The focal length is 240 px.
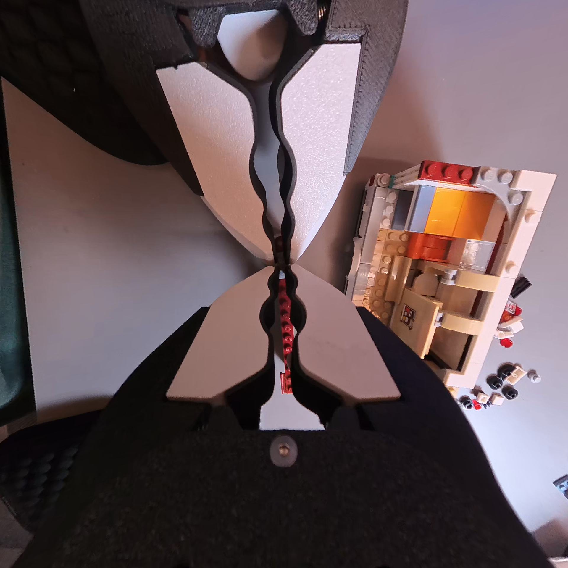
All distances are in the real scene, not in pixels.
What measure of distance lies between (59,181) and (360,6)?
209 mm

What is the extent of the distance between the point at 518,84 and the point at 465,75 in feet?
0.116

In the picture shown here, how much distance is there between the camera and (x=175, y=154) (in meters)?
0.089

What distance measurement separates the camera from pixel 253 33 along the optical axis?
0.087 m

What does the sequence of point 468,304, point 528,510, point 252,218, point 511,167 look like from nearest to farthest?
1. point 252,218
2. point 468,304
3. point 511,167
4. point 528,510

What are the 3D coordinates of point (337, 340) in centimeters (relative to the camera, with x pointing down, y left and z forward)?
(1.9, -1.8, 8.1)

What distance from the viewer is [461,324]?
12.6 cm

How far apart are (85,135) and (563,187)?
0.327 meters

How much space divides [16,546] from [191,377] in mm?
2492

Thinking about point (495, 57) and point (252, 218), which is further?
point (495, 57)

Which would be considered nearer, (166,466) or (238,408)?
(166,466)

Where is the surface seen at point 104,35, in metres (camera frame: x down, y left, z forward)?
(-0.069, 0.050, 0.066)

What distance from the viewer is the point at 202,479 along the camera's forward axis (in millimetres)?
45

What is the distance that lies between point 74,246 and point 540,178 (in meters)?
0.285

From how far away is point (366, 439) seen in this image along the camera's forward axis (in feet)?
0.169

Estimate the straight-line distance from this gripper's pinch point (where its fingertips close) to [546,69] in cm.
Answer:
21.2

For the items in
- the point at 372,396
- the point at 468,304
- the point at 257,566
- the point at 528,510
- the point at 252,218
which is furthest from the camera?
the point at 528,510

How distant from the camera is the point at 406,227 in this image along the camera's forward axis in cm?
13.5

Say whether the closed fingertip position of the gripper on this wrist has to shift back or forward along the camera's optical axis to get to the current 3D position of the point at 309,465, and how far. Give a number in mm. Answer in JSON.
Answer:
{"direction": "back", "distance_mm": 97}

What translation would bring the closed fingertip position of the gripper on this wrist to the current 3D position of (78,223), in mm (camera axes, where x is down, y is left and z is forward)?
(-36, 153, 33)

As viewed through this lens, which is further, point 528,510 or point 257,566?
point 528,510

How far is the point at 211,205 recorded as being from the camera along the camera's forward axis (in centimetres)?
10.3

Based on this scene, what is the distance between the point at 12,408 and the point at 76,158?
25.2 centimetres

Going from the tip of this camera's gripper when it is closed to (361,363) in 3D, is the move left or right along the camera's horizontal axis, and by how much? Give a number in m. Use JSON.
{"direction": "right", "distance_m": 0.024}

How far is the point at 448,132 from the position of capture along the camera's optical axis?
0.162 meters

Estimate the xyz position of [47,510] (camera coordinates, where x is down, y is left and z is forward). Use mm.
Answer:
(214, 223, 224)

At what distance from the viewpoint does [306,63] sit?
7.6cm
